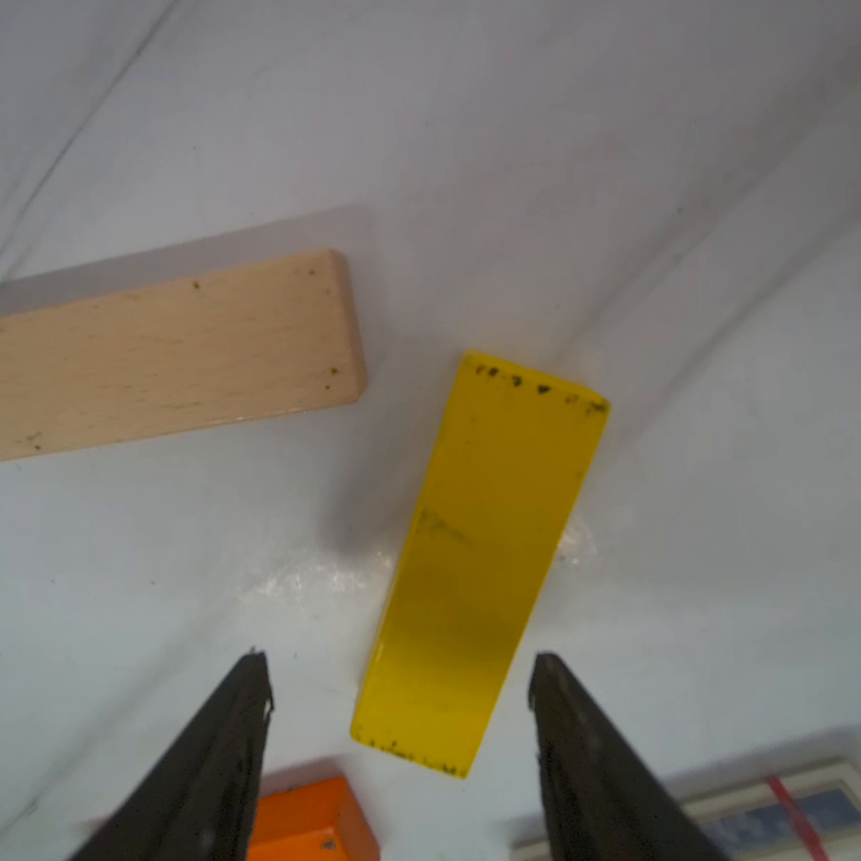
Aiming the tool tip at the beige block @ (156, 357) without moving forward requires 5.1cm to the left and 5.2cm up.
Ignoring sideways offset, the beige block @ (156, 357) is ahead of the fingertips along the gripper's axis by 3.3cm.
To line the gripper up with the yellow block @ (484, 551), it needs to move 1.8cm to the right.
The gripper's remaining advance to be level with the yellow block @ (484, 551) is 1.5cm.
